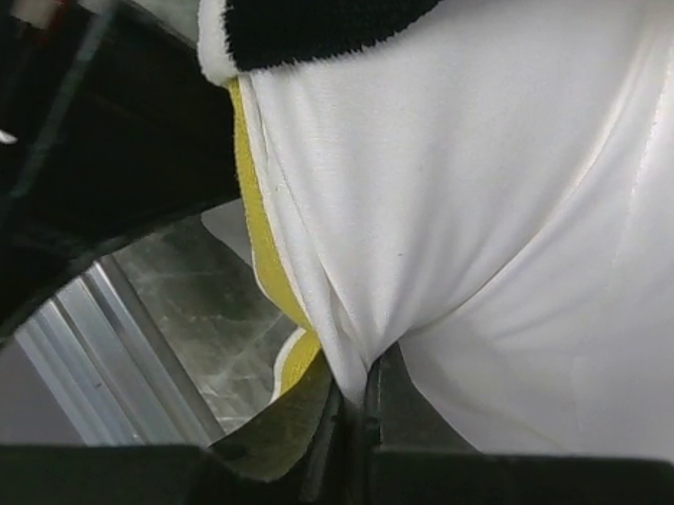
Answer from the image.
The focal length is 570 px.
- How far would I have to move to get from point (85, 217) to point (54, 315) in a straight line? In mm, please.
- The distance is about 223 millimetres.
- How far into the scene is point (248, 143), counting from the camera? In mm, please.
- Maybe 117 millimetres.
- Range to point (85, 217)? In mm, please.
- 156 millimetres.
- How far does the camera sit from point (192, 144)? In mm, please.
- 167 millimetres from the camera.
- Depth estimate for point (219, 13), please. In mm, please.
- 107 millimetres from the camera.
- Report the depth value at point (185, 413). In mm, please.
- About 329 millimetres from the camera.
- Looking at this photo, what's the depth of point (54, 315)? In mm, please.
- The depth is 349 millimetres.
